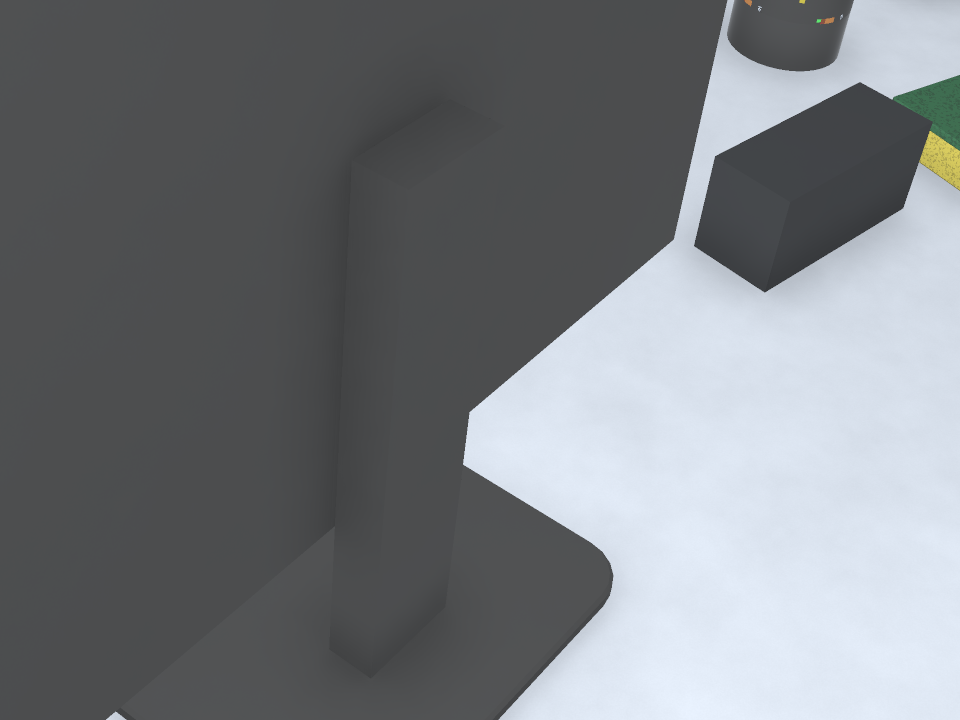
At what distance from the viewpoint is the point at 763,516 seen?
79.9cm

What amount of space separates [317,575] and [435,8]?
313 mm

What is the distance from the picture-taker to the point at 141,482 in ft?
1.665

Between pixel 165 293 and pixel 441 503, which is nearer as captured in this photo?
pixel 165 293

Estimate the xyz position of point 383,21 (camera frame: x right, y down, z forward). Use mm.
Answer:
(-32, -111, 497)

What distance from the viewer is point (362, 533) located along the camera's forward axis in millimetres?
630

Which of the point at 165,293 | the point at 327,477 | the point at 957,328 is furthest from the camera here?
the point at 957,328

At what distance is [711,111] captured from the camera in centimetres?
109.8

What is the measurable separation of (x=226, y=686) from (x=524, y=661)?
136mm

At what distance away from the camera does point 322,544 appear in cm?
74.3

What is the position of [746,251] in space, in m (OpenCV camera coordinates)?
(0.165, -0.067, 0.941)

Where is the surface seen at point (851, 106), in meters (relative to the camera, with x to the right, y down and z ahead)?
(0.242, -0.165, 0.987)

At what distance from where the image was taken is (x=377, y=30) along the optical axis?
0.497m

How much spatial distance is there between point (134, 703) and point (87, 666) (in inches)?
5.42

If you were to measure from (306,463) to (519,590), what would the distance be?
0.579 feet

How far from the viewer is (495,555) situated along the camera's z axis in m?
0.748

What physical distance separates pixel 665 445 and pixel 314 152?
38.5cm

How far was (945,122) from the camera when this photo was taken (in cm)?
105.3

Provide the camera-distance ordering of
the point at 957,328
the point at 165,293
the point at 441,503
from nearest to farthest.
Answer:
1. the point at 165,293
2. the point at 441,503
3. the point at 957,328

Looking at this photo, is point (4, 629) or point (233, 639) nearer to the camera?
point (4, 629)

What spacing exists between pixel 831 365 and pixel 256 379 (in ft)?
1.512

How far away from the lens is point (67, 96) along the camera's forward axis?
395 millimetres

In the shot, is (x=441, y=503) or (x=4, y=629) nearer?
(x=4, y=629)
